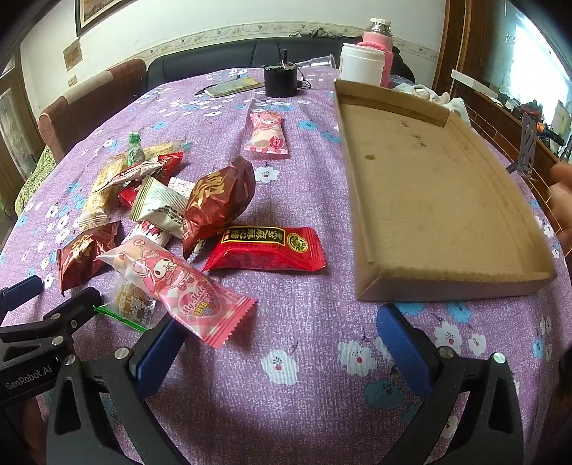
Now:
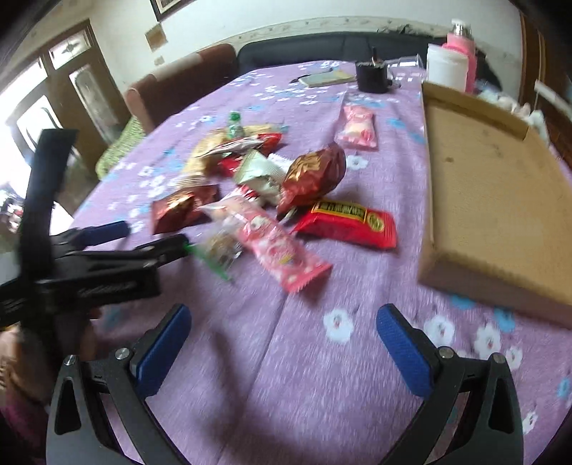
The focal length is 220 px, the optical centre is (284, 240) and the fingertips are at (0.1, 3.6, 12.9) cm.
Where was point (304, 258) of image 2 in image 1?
[223, 301]
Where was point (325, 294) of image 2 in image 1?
[256, 336]
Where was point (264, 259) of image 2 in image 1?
[176, 313]
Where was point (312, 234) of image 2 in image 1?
[227, 268]
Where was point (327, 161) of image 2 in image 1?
[232, 182]
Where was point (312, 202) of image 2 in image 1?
[221, 232]
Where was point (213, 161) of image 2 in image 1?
[113, 193]
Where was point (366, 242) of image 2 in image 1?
[290, 268]
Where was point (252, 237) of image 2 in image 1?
[158, 286]
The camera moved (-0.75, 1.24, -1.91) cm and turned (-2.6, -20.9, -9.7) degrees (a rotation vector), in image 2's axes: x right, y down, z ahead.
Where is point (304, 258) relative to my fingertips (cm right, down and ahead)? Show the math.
Match in image 1: (223, 301)
Lens distortion: too large to triangulate
Depth ≈ 12.3 cm
Right of the camera = (x - centre x) · depth / focal length = (304 - 284) · 12.3 / 220 = 1.1 cm
Down from the camera = (y - centre y) · depth / focal length = (258 - 240) · 12.3 / 220 = 1.0 cm
From the fingertips = (right, down, depth) - fingertips = (1.1, 1.0, 12.3) - (0.1, 3.6, 12.9) = (1.0, -2.6, -0.6) cm
Is that point where the fingertips would close? no
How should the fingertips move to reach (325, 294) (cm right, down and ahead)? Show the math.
Match in image 1: (256, 336)
Lens distortion: too large to triangulate
Depth ≈ 12.4 cm
Right of the camera = (x - centre x) · depth / focal length = (325 - 284) · 12.4 / 220 = 2.3 cm
Down from the camera = (y - centre y) · depth / focal length = (294 - 240) · 12.4 / 220 = 3.0 cm
From the fingertips = (right, down, depth) - fingertips = (2.3, 3.0, 12.4) - (0.1, 3.6, 12.9) = (2.2, -0.6, -0.5) cm
Is that point where the fingertips would close? maybe
